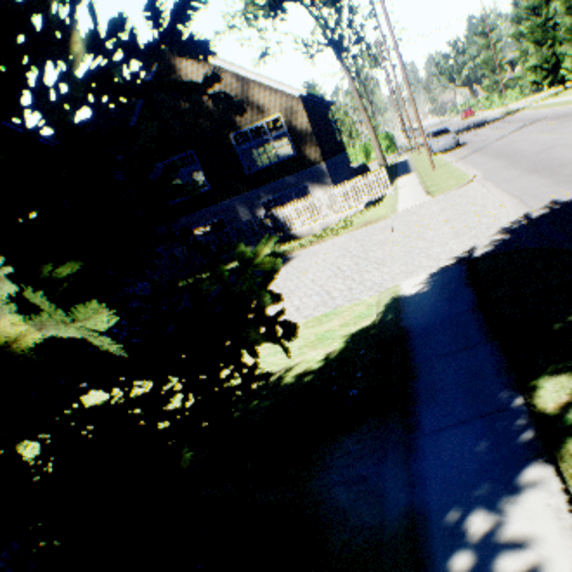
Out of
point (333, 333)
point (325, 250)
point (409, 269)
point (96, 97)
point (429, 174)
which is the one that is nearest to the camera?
point (96, 97)

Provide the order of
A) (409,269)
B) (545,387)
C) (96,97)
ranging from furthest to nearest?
(409,269) → (545,387) → (96,97)

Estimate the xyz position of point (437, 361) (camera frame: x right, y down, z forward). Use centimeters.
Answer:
(189, 93, 664)

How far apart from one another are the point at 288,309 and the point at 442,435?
8.32 metres

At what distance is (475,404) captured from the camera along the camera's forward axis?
525cm

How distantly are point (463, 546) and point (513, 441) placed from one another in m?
1.25

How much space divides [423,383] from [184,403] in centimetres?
299

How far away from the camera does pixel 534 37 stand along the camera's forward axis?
57.7 meters

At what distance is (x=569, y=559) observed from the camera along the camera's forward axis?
299 centimetres

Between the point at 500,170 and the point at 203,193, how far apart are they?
1655 cm

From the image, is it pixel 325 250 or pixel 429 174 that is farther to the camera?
pixel 429 174

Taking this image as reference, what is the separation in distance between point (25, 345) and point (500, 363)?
4.99 meters

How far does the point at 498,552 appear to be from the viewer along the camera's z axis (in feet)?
10.8

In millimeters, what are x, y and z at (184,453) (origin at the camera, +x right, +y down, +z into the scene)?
(-492, 843, 2817)

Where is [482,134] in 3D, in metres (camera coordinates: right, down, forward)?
(15.70, -11.90, 43.93)

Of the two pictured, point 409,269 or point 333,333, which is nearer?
point 333,333

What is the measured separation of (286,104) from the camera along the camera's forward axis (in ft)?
98.5

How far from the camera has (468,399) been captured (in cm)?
541

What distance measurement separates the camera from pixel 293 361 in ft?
30.7

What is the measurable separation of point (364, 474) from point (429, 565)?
1.68 meters

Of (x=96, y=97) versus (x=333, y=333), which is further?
(x=333, y=333)

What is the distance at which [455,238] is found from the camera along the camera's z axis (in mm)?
12865

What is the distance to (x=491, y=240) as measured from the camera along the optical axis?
11.4 m
